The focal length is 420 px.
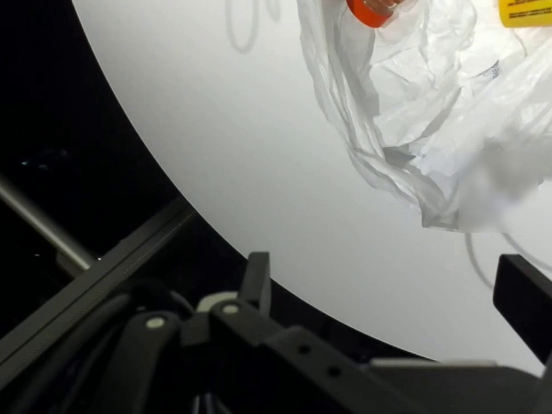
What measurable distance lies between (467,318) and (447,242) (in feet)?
0.465

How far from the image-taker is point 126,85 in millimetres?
723

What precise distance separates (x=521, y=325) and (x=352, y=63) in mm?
313

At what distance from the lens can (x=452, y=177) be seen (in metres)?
0.415

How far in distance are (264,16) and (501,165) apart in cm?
30.4

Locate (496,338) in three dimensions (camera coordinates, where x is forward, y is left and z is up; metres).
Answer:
(0.578, -0.313, -0.187)

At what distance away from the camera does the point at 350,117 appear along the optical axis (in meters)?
0.390

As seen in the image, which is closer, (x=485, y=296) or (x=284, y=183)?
(x=485, y=296)

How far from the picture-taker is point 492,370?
0.091 m

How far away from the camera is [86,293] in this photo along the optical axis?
0.727 metres

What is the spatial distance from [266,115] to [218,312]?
0.490 metres

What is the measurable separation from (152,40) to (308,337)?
617 millimetres

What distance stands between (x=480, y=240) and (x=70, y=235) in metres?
0.692

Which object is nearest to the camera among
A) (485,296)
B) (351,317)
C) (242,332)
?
(242,332)

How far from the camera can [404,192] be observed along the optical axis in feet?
1.407

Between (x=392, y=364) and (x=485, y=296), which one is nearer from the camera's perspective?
(x=392, y=364)

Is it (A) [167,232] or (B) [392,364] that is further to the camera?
(A) [167,232]

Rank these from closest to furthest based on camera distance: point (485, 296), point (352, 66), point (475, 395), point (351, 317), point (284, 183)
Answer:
point (475, 395)
point (352, 66)
point (485, 296)
point (284, 183)
point (351, 317)

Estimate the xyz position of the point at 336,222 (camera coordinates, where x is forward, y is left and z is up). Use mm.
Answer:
(627, -91, -23)

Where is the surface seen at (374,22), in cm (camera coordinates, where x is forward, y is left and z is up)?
(38.3, -9.1, 17.0)

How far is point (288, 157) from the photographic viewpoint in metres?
0.604

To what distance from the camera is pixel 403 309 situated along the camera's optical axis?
0.664 metres

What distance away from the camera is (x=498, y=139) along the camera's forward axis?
377 millimetres
